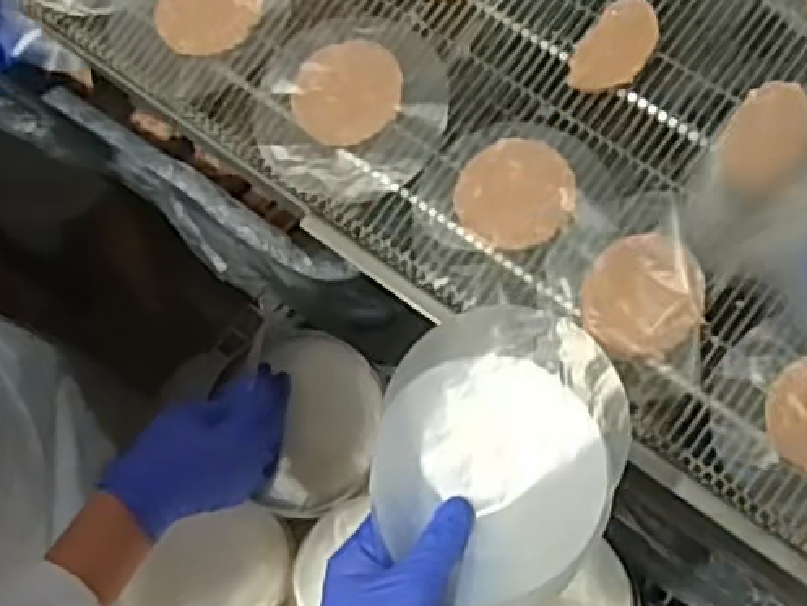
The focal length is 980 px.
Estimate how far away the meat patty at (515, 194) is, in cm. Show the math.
Edge pixels: (451, 194), (577, 194)
Physical size ~ 7.6 cm
Size in pixels = 577 - 451 = 126 px
Distance from the camera = focal length * physical size / size in pixels = 980 * 7.6 / 126 = 59.1 cm
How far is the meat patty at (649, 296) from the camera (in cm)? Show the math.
Edge pixels: (642, 232), (642, 361)
Physical size ~ 7.5 cm
Size in pixels = 361 - 232 = 129 px
Distance from the camera = focal length * physical size / size in pixels = 980 * 7.5 / 129 = 57.0 cm
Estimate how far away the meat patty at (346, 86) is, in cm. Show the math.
Edge pixels: (289, 93), (403, 93)
Physical size ~ 7.2 cm
Size in pixels = 403 - 289 = 114 px
Distance from the camera = focal length * physical size / size in pixels = 980 * 7.2 / 114 = 61.9 cm
